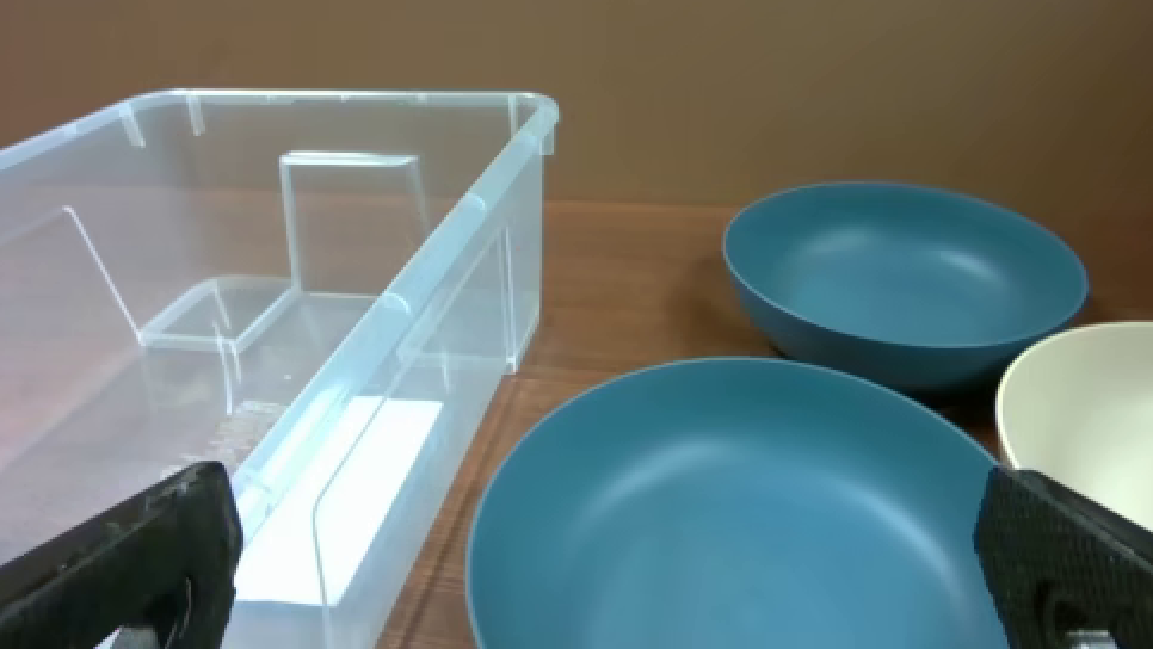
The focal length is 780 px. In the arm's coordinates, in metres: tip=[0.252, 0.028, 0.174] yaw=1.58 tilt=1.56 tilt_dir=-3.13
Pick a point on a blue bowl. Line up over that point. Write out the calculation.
Blue bowl: pixel (731, 509)
Going straight down, the gripper lands: below the image
Gap right in the image ≈ 0.040 m
Gap up in the image ≈ 0.178 m
Image right, in the arm's axes = (cos(yaw), sin(yaw)) = (cos(1.58), sin(1.58)) = (-0.009, 1.000)
Image up, in the arm's axes = (-sin(yaw), cos(yaw)) = (-1.000, -0.009)
Move = gap right * image right + gap up * image up = 0.040 * (-0.009, 1.000) + 0.178 * (-1.000, -0.009) = (-0.178, 0.038) m
Target = tip + move = (0.252, 0.028) + (-0.178, 0.038) = (0.074, 0.066) m
Distance to move = sqrt((-0.178)^2 + 0.038^2) = 0.182 m
Lined up before moving (within 0.02 m)? 0.182 >= 0.02, so no
